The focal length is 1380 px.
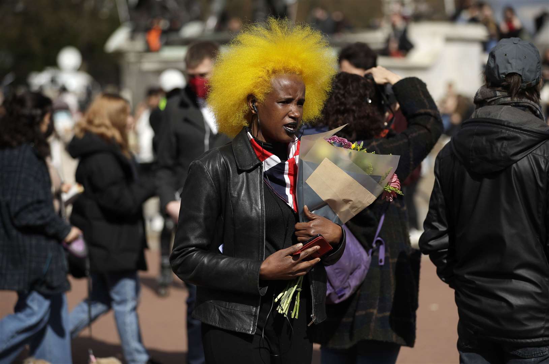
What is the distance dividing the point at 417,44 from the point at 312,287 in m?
28.4

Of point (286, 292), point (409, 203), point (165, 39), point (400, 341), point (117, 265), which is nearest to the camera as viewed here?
point (286, 292)

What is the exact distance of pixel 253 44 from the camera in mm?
6066

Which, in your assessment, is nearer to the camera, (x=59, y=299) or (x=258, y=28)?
(x=258, y=28)

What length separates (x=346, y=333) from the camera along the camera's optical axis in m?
7.30

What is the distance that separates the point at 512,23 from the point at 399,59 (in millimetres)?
3409

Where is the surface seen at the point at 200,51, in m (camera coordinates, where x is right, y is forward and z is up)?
(-0.56, 10.39, 0.99)

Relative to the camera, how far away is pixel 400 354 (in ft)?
35.7

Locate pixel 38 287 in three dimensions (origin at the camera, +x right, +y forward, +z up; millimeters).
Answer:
(-1648, 9609, -734)

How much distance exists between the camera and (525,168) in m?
5.77

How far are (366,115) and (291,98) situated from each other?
173 cm

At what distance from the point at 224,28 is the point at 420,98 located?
105 ft

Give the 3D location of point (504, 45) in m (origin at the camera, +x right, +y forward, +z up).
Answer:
(1.04, 6.23, 0.62)

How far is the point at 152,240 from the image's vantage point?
22.2 meters

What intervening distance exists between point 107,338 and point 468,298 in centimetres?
727

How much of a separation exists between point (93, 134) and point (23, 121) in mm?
922

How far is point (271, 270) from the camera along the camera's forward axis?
5477mm

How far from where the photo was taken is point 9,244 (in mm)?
9516

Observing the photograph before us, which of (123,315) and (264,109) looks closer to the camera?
(264,109)

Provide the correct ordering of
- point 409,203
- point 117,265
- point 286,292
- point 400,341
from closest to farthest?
point 286,292 < point 400,341 < point 117,265 < point 409,203

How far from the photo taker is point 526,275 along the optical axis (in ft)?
19.0

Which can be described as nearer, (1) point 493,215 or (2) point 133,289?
(1) point 493,215

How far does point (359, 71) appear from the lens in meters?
8.53
